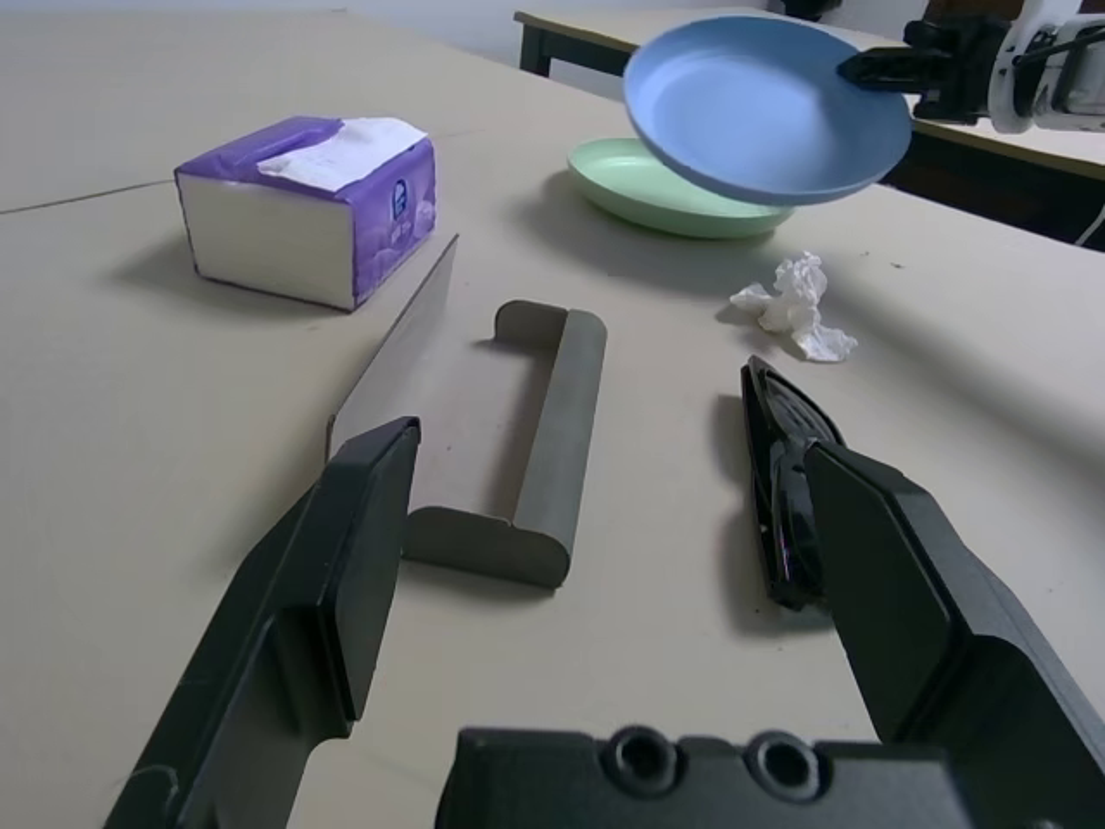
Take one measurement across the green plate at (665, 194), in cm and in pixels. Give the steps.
True size ≈ 16.9 cm
Opposite edges: (572, 153), (754, 234)
Size in the image = √((754 − 572)² + (234 − 153)²) = 199 px
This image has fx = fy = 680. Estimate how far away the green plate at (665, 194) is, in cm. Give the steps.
Distance = focal length × true size ÷ size in the image = 680 × 16.9 ÷ 199 = 57.7 cm
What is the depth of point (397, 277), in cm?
40.9
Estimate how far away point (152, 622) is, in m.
0.212
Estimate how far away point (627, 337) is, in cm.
39.3
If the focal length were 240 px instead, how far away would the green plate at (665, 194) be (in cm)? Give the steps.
Distance = focal length × true size ÷ size in the image = 240 × 16.9 ÷ 199 = 20.4 cm
